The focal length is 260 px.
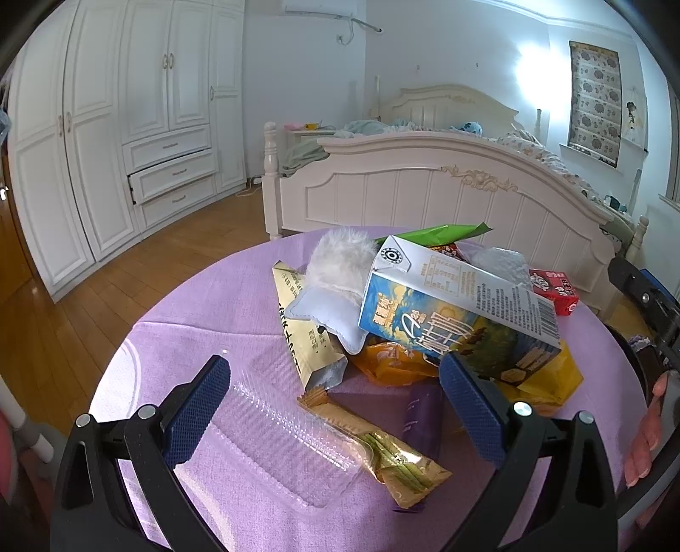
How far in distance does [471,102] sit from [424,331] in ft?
10.113

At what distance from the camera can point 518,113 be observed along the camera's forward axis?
6.074ft

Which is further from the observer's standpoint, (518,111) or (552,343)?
(518,111)

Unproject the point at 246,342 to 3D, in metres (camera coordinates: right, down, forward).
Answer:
(-0.076, 0.051, 0.215)

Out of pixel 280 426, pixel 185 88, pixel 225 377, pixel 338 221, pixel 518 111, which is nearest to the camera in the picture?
pixel 225 377

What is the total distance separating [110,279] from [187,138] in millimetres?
1286

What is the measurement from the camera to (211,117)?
182.5 cm

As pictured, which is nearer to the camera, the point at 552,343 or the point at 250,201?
the point at 552,343

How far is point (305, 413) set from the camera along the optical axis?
0.165 m

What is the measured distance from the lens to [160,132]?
142.6 cm

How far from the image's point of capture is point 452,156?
84.3 centimetres

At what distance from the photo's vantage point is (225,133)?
2.054 metres

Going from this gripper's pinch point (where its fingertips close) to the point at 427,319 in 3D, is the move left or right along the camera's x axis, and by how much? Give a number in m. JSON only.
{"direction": "right", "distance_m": 0.052}

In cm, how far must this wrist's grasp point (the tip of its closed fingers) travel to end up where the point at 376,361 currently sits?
5.5

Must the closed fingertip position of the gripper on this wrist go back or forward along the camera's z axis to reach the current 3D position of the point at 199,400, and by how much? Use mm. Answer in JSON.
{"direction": "back", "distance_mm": 53}

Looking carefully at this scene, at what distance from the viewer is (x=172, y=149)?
1.599m

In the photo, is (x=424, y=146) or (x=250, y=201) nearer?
(x=424, y=146)

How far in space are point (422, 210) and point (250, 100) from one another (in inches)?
90.53

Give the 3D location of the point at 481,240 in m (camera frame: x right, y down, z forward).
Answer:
(0.636, -0.187, 0.990)

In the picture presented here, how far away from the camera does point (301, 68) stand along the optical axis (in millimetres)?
2105

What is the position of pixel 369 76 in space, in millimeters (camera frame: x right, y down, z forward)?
(427, -2444, 2347)

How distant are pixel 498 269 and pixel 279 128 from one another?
2885 mm

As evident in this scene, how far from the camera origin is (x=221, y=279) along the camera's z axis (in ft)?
0.929

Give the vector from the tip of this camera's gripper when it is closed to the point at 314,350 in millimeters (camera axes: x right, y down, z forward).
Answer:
(-13, 12, 48)

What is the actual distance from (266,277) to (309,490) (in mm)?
223

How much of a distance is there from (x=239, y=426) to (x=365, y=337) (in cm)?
10.8

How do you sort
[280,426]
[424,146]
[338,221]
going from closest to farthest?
[280,426] < [424,146] < [338,221]
